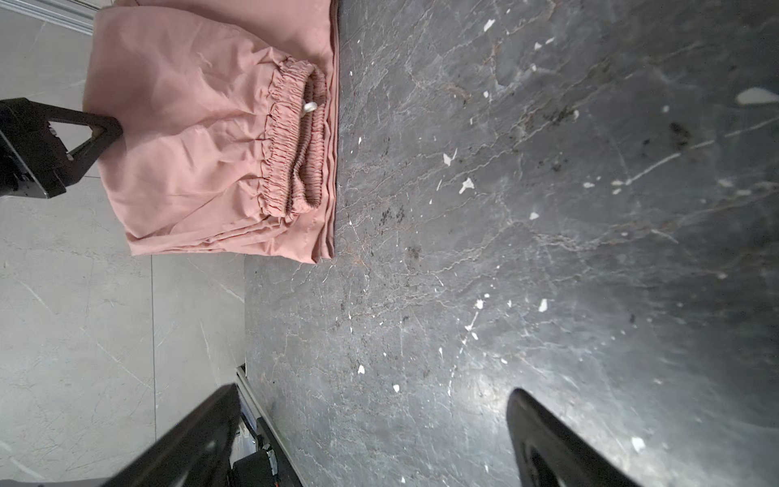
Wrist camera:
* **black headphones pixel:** No black headphones visible
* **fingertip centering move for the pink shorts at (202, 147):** Left by 182 millimetres and up by 41 millimetres
